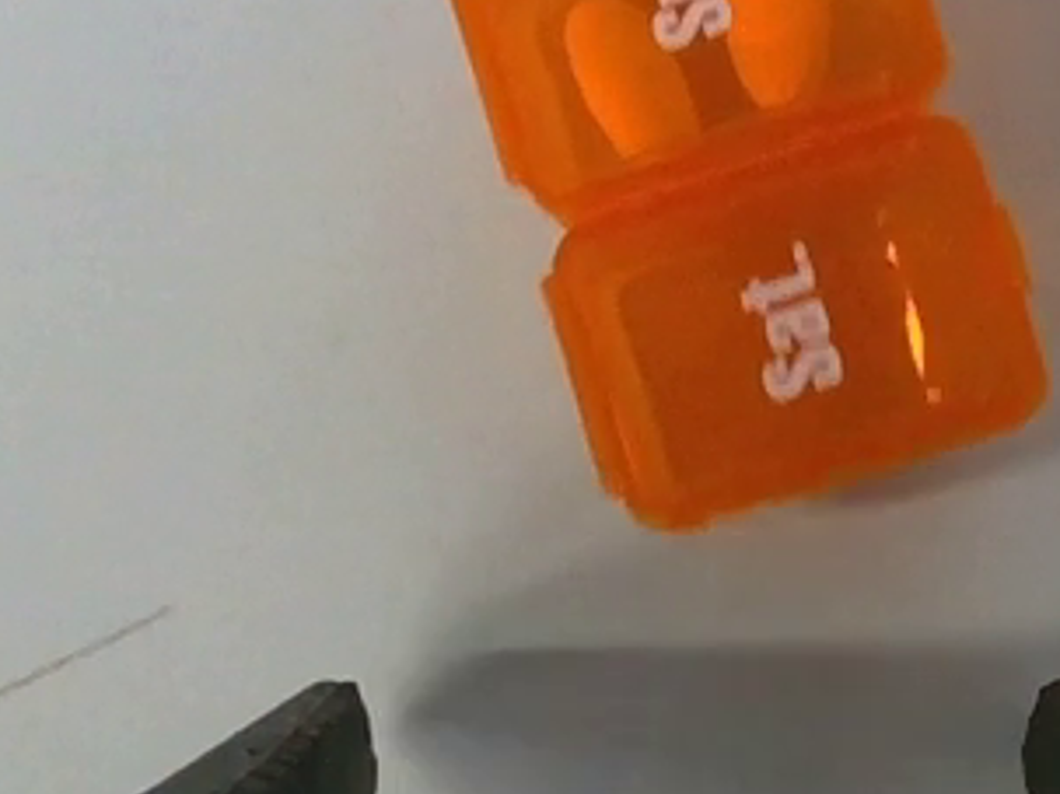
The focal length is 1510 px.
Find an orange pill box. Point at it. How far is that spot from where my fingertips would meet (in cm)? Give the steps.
Where the fingertips would meet: at (696, 715), depth: about 14.9 cm
Orange pill box: at (785, 288), depth: about 12.9 cm
Ahead = object depth - fingertip depth = 12.9 - 14.9 = -2.0 cm
Right of the fingertips: about 0.8 cm
Down from the fingertips: about -3.9 cm
Total distance = sqrt(ahead^2 + right^2 + down^2) = sqrt((-2.0)^2 + 0.8^2 + (-3.9)^2) = 4.5 cm
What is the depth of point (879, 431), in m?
0.13
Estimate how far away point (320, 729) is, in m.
0.13
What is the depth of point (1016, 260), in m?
0.13
